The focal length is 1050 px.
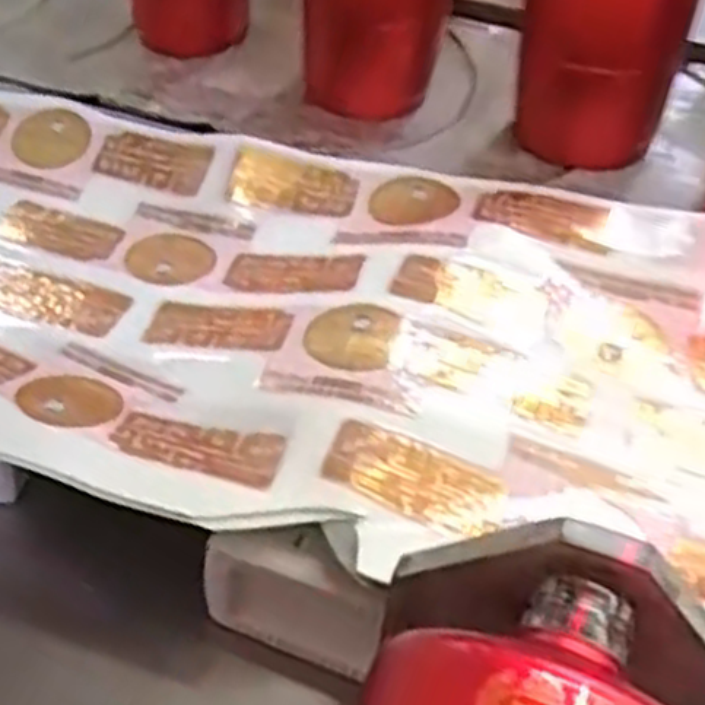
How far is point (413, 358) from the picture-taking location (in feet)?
1.337

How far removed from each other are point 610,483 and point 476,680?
164 mm

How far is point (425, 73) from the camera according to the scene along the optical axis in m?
0.594

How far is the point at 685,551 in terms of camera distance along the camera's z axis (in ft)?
1.197

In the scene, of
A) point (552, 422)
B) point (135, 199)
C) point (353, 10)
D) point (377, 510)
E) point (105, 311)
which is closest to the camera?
point (377, 510)

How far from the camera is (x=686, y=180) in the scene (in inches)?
22.72

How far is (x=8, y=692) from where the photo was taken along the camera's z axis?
37.2 centimetres

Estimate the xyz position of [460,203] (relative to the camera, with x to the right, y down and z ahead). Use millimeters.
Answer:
(47, -67, 479)

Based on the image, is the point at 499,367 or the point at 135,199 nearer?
the point at 499,367

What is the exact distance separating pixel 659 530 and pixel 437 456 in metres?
0.074

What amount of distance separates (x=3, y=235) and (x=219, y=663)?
21.8 centimetres

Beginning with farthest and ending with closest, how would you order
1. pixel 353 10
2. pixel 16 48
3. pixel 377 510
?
pixel 16 48 > pixel 353 10 > pixel 377 510

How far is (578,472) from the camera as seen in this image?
38.3 centimetres

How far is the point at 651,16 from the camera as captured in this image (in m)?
0.525

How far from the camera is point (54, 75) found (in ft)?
1.977

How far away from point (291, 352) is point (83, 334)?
8.8cm

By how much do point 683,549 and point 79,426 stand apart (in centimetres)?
20.6

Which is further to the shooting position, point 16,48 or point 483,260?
point 16,48

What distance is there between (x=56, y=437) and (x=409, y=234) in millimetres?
183

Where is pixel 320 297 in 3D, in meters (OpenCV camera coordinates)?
(-0.014, -0.023, 0.438)

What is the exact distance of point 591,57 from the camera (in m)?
0.539

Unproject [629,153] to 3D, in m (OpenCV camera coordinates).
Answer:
(0.143, -0.105, 0.573)

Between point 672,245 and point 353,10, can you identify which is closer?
point 672,245
